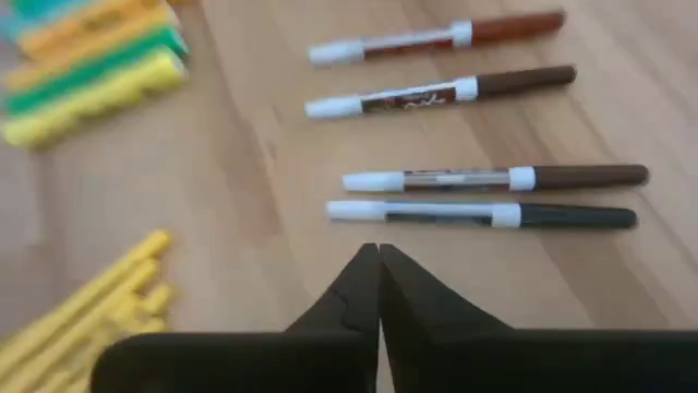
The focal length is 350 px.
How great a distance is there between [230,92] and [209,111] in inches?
0.68

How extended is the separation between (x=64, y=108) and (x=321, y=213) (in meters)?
0.172

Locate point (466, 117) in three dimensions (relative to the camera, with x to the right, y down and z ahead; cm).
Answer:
(6.3, -4.3, 18.5)

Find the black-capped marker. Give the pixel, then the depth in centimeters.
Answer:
(480, 214), 16.8 centimeters

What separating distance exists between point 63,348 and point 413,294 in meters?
0.198

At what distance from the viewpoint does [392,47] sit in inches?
7.88

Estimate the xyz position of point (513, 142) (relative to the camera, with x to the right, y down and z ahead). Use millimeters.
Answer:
(85, -29, 177)

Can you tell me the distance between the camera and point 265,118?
20.5cm

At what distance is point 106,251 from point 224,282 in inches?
3.01

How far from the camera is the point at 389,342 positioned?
89 mm

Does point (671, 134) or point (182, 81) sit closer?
point (671, 134)

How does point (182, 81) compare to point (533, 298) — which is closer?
point (533, 298)

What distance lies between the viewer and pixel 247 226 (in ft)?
0.622

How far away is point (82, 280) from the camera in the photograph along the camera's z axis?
0.198m

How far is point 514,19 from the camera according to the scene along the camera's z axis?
19.0 centimetres

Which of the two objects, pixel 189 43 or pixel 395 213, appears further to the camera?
pixel 189 43

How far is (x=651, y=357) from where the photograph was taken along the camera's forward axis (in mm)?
36

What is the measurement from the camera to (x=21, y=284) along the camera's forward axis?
8.03 inches
